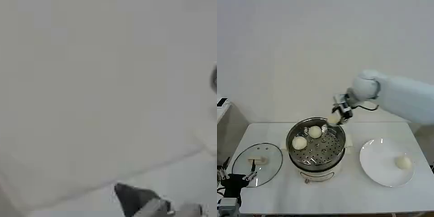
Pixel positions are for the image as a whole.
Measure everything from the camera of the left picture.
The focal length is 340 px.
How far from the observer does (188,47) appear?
0.660 meters

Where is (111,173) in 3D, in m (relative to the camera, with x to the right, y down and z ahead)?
(0.003, 0.136, 0.735)

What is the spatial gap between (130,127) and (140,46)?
160mm

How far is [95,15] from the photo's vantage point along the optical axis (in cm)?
63.9

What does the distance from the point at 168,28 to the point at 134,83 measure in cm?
11.6

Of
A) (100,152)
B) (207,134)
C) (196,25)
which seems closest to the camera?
(207,134)

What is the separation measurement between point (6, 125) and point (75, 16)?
0.264 meters

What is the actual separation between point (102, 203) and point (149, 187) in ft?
0.309

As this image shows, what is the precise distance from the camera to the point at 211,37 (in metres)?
0.656

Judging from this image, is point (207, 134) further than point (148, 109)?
No

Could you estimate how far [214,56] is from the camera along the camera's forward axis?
668mm

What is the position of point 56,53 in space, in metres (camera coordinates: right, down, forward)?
(-0.101, -0.106, 0.658)

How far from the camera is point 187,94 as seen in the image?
68.7 cm

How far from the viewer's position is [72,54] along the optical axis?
659mm

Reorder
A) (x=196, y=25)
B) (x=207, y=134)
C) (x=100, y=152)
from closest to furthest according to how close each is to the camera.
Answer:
(x=207, y=134) < (x=196, y=25) < (x=100, y=152)

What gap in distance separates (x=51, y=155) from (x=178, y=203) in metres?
0.266

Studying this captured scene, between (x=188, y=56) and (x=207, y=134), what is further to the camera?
(x=188, y=56)

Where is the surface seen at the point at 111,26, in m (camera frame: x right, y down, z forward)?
(0.003, -0.151, 0.646)

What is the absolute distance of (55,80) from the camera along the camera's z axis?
0.674 metres

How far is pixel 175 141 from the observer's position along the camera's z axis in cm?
71.5

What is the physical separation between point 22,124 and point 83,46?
205 mm

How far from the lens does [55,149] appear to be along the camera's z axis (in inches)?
28.28

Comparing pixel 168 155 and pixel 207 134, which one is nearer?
pixel 207 134
